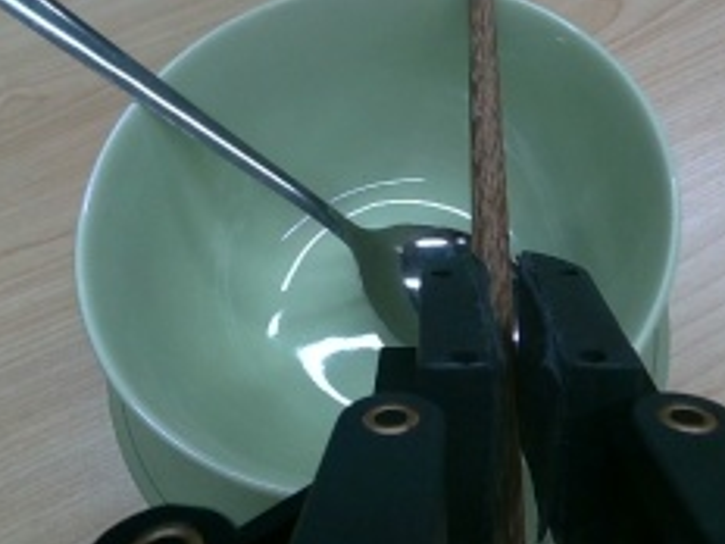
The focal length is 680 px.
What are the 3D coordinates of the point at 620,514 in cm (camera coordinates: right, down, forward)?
(2.9, 2.8, 7.4)

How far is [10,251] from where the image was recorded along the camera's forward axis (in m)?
0.23

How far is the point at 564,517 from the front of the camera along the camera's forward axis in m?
0.08

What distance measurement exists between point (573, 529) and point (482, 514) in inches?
0.44

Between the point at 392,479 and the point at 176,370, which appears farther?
the point at 176,370

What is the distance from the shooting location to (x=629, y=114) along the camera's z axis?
0.14 metres

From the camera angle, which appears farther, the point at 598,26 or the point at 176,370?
the point at 598,26

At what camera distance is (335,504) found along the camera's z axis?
0.06 meters

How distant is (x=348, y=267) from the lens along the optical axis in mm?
192

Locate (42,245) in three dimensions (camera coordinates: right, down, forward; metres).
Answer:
(-0.103, -0.009, 0.230)

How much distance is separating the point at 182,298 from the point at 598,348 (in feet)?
0.36

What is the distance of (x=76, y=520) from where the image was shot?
187mm

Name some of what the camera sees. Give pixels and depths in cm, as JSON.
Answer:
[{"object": "spoon", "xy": [157, 101], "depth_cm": 15.5}]

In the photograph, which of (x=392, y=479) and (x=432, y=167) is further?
(x=432, y=167)

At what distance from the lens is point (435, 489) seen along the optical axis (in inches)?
2.44

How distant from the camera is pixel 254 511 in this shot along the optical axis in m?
0.18

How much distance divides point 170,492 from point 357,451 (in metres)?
0.13

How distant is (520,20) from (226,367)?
10.8 cm
